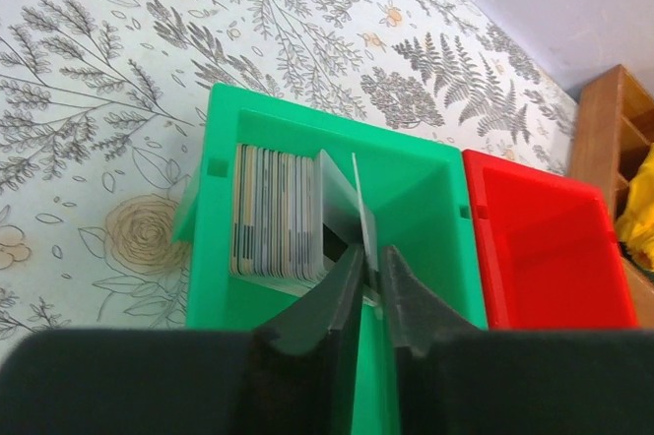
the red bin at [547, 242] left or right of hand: Right
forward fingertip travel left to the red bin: 8.6 centimetres
